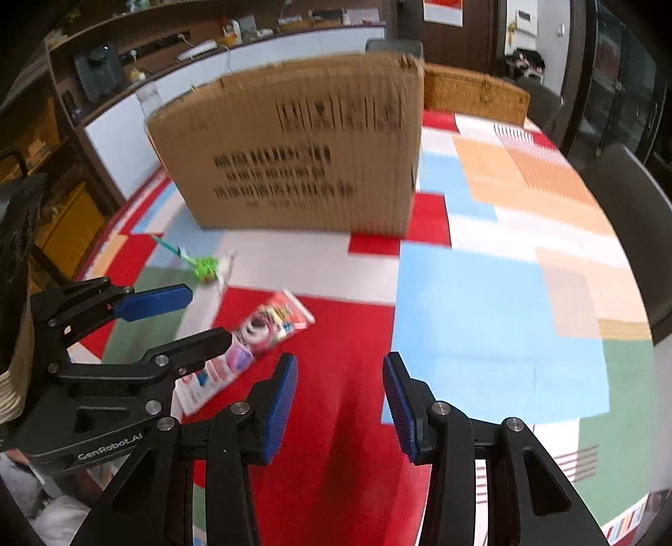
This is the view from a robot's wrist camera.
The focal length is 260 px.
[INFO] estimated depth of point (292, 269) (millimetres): 227
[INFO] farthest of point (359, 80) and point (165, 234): point (165, 234)
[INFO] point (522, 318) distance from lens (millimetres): 178
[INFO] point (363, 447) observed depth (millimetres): 144
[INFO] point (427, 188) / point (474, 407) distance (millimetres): 235
